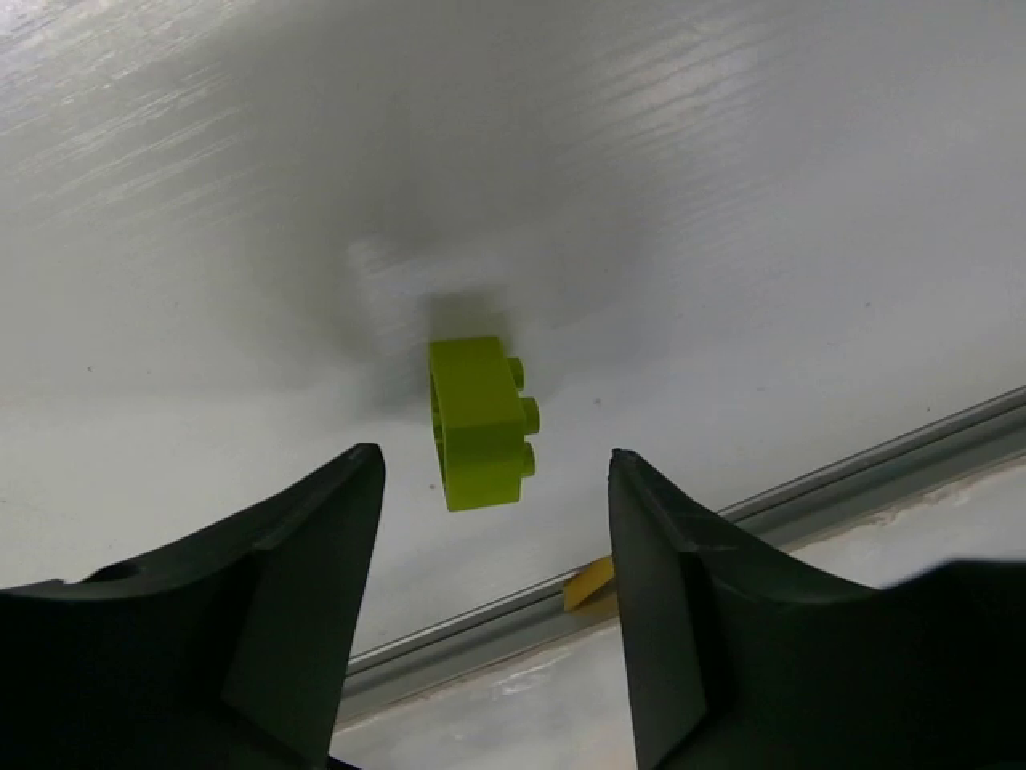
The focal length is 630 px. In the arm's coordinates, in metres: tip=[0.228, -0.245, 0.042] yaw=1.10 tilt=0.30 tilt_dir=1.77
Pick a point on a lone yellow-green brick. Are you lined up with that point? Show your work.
Lone yellow-green brick: pixel (478, 421)
Where the gripper would land: (487, 459)
Offset right in the image ≈ -0.002 m
Offset up in the image ≈ 0.010 m
Image right, in the arm's axes = (cos(yaw), sin(yaw)) = (cos(1.10), sin(1.10)) = (0.454, 0.891)
Image up, in the arm's axes = (-sin(yaw), cos(yaw)) = (-0.891, 0.454)
Move = offset right × image right + offset up × image up = -0.002 × (0.454, 0.891) + 0.010 × (-0.891, 0.454) = (-0.010, 0.003) m
Target = tip + move = (0.228, -0.245) + (-0.010, 0.003) = (0.218, -0.242) m
Distance to move = √((-0.010)² + 0.003²) = 0.010 m
Lined up (within 0.02 m)? 0.010 < 0.02, so yes
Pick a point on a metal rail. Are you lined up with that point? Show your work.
Metal rail: pixel (834, 482)
Where the gripper would land: (487, 459)
Offset right in the image ≈ 0.148 m
Offset up in the image ≈ -0.083 m
Image right, in the arm's axes = (cos(yaw), sin(yaw)) = (cos(1.10), sin(1.10)) = (0.454, 0.891)
Image up, in the arm's axes = (-sin(yaw), cos(yaw)) = (-0.891, 0.454)
Move = offset right × image right + offset up × image up = 0.148 × (0.454, 0.891) + (-0.083) × (-0.891, 0.454) = (0.141, 0.094) m
Target = tip + move = (0.228, -0.245) + (0.141, 0.094) = (0.369, -0.151) m
Distance to move = √(0.141² + 0.094²) = 0.169 m
Lined up (within 0.02 m)? 0.169 ≥ 0.02, so no
